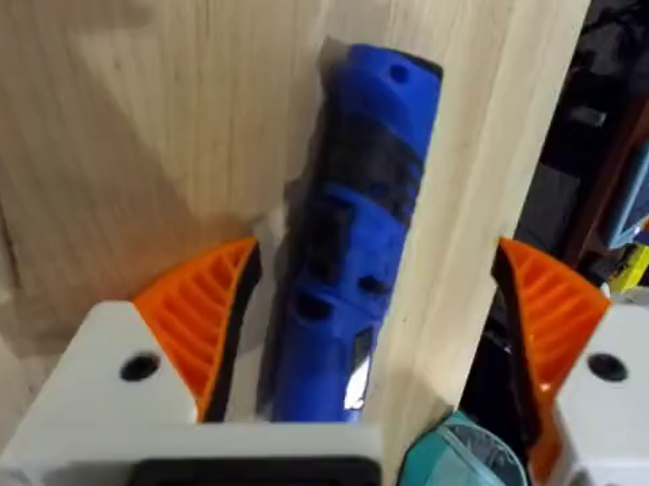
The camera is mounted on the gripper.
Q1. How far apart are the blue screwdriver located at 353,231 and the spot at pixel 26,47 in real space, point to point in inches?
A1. 4.4

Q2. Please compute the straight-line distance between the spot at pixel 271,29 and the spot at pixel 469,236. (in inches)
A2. 8.7

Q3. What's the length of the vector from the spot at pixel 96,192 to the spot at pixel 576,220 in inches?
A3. 39.3

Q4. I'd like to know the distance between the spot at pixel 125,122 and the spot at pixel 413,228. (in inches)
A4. 6.9

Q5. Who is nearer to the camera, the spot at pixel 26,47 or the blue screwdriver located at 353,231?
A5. spot at pixel 26,47

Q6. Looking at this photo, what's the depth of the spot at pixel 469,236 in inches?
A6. 13.3

